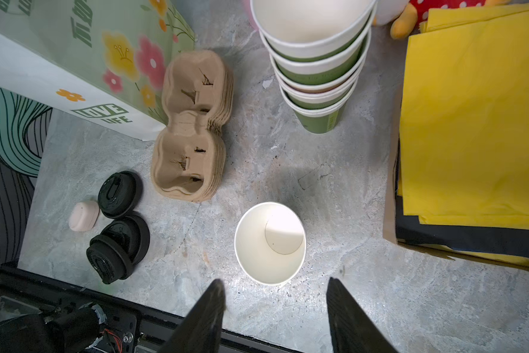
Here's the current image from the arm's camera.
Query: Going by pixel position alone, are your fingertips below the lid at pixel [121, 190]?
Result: Yes.
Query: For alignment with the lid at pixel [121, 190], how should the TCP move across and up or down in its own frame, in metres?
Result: To line the gripper up with the lid at pixel [121, 190] in its own frame, it should move 0.287 metres left and 0.106 metres down.
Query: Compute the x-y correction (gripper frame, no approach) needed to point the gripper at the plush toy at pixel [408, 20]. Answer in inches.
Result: Aligning the claw with the plush toy at pixel [408, 20] in the gripper's frame takes 7.3 inches right and 5.6 inches up.
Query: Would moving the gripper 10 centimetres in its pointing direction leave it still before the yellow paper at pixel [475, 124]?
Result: yes
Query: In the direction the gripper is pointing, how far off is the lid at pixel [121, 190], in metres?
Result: That'd be 0.268 metres.
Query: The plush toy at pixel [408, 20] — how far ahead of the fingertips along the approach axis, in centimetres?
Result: Approximately 26.9 centimetres.
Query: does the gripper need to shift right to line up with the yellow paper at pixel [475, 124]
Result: yes
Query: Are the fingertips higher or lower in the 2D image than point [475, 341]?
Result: The fingertips are higher in the 2D image.
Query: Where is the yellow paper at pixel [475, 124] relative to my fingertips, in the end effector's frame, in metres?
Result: You'd move 0.236 metres right, 0.033 metres up and 0.169 metres forward.
